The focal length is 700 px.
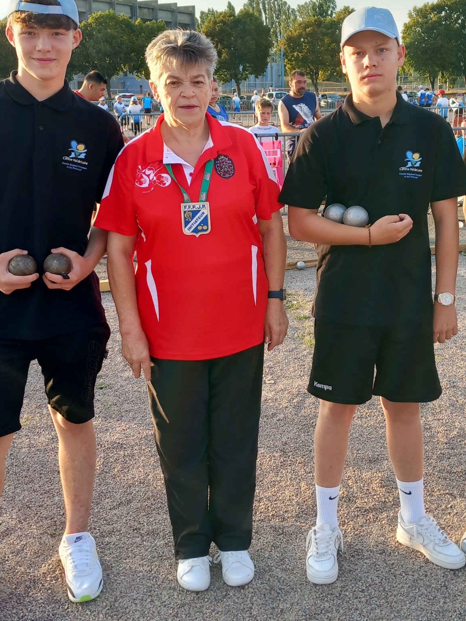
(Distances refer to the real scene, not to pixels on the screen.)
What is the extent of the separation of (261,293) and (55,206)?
0.89m

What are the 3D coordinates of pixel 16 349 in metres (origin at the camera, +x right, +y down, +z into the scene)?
(-0.83, 0.14, 2.79)

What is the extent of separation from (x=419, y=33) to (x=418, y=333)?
2532 inches

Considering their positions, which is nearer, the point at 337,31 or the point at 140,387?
the point at 140,387

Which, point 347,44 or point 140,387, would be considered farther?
point 140,387

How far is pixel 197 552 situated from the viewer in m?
3.08

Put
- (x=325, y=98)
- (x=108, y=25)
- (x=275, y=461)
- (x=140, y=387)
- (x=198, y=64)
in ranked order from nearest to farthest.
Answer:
(x=198, y=64) < (x=275, y=461) < (x=140, y=387) < (x=325, y=98) < (x=108, y=25)

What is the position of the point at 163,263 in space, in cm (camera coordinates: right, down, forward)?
(-27, -19, 276)

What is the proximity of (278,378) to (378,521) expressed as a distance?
190 cm

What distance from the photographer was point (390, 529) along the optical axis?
11.0ft

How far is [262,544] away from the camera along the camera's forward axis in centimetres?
331

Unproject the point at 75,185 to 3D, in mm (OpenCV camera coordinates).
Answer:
(-617, -498, 2795)

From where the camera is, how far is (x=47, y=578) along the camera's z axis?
3.13 metres

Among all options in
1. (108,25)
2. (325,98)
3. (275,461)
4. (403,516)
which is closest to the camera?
(403,516)

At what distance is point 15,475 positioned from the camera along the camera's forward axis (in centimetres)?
399

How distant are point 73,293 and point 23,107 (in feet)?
2.43

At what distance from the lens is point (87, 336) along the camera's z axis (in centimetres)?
290

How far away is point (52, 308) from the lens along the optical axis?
2.80m

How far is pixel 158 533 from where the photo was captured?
342 centimetres

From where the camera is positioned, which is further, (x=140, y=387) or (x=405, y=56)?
(x=140, y=387)

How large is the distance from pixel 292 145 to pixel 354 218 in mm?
8203

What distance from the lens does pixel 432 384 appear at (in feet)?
9.60

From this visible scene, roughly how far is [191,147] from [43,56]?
2.11 feet
